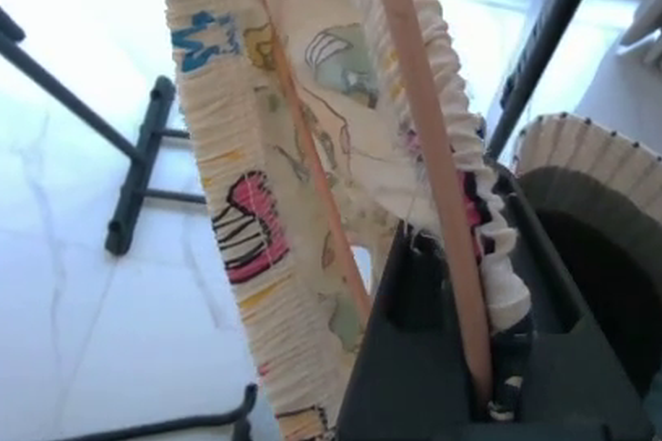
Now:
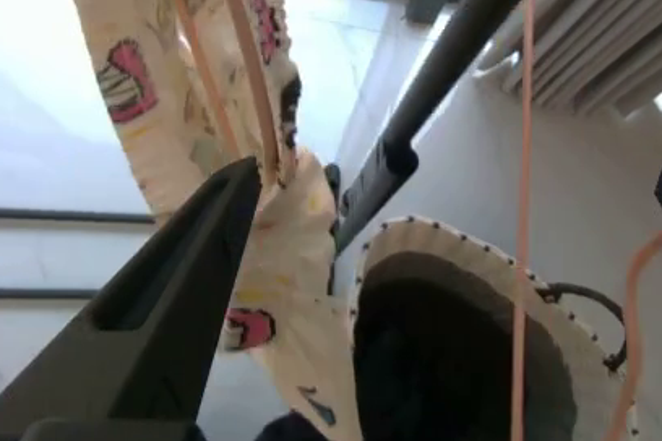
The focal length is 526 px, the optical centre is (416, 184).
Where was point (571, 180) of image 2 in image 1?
out of view
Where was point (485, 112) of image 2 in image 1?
[628, 85]
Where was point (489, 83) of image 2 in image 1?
[631, 58]
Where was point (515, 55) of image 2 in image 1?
[657, 32]
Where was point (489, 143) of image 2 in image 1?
[629, 112]
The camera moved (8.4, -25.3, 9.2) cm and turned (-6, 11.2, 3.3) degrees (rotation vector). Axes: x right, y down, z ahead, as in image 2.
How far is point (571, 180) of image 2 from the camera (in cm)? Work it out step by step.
Same point in image 1: out of view, so can't triangulate
Depth ~ 135.6 cm
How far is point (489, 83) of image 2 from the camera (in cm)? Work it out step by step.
Same point in image 1: (631, 58)
Lens distortion: small
Without the rotation = (631, 58) rotated by (6, -11.2, -3.3) degrees = (514, -2)
Shift in y = -2 - 83 = -85 px
Pixels from centre = -2 - 184 = -186 px
Depth = (focal length * move down - pixels from centre * move ahead) / shift = (526 * (-25.3) - (-186) * 9.2) / (-85) = (-13307.8 - (-1711.2)) / (-85) = -11596.6 / (-85) = 136.4 cm
